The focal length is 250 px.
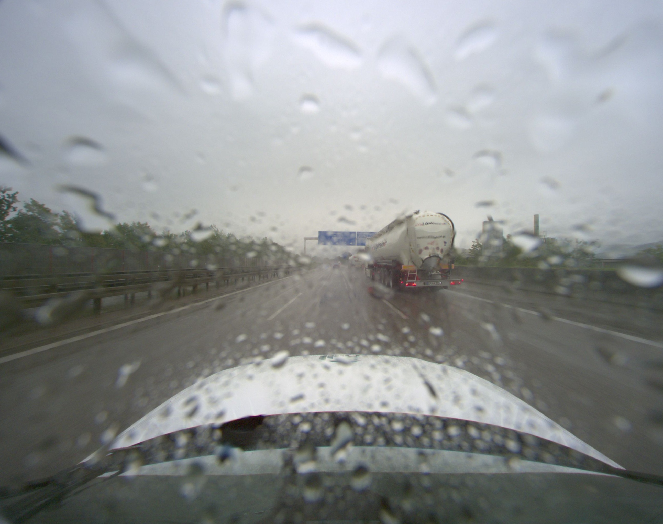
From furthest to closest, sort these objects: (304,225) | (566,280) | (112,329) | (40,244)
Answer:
1. (304,225)
2. (40,244)
3. (566,280)
4. (112,329)

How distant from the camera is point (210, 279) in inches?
582

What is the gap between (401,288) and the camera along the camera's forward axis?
9.98 m

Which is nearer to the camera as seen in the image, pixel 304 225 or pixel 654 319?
pixel 654 319

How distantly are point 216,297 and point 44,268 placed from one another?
83.9 ft

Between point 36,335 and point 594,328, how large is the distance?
40.0ft

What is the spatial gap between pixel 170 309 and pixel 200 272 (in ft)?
19.6

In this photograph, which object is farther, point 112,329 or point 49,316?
point 49,316

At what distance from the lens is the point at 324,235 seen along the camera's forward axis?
65971mm

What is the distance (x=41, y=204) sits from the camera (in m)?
26.5

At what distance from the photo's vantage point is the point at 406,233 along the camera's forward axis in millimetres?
10068

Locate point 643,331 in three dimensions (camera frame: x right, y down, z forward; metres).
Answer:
(6.37, 1.44, 5.14)

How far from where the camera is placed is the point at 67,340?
5146mm

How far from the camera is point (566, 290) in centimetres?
1054

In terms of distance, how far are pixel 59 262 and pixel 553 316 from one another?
38336 mm

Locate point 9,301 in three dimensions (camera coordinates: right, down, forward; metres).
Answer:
(-7.71, 0.96, 5.86)

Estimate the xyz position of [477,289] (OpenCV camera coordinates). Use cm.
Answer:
(553, 111, 971)

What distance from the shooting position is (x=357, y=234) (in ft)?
217

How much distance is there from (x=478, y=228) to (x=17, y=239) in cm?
4259

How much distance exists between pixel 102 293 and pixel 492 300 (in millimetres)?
13644

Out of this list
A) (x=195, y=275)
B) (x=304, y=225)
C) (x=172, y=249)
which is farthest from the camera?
(x=304, y=225)

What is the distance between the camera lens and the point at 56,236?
2924 centimetres

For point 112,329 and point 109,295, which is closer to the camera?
point 112,329
